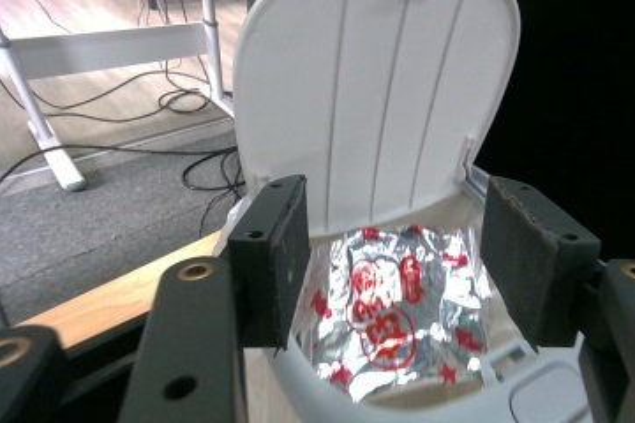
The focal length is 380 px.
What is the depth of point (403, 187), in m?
0.261
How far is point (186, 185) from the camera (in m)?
1.481
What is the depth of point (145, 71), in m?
2.068
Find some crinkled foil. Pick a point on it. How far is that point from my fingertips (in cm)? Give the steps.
Where the fingertips would meet: at (388, 195), depth ≈ 10.8 cm
Crinkled foil: at (388, 330), depth ≈ 23.9 cm
Ahead = object depth − fingertip depth = 23.9 − 10.8 = 13.1 cm
Right of the fingertips ≈ 0.6 cm
Down from the fingertips ≈ 7.9 cm
Distance = √(ahead² + right² + down²) = √(13.1² + 0.6² + 7.9²) = 15.3 cm
